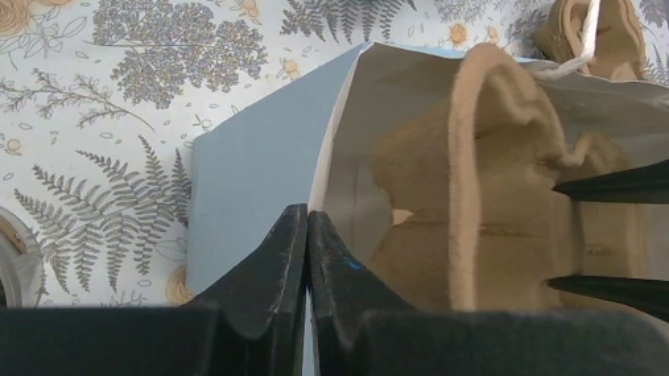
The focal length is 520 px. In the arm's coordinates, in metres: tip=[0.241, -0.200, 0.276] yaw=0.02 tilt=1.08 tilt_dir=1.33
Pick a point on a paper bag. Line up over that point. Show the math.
Paper bag: at (256, 181)
Spot straight below the gripper: (157, 226)
Offset right in the image: about 0.018 m
Offset up in the image: about 0.021 m
Image right, in the arm's axes = (cos(yaw), sin(yaw)) = (cos(0.02), sin(0.02)) = (1.000, 0.020)
Image up, in the arm's axes = (-sin(yaw), cos(yaw)) = (-0.020, 1.000)
Move = offset right * image right + offset up * image up = 0.018 * (1.000, 0.020) + 0.021 * (-0.020, 1.000) = (0.018, 0.021) m
Goal = tip + move = (0.241, -0.200) + (0.018, 0.021) = (0.259, -0.179) m
Length of the move = sqrt(0.018^2 + 0.021^2) = 0.028 m
Already lined up (within 0.02 m)? 0.028 >= 0.02, so no
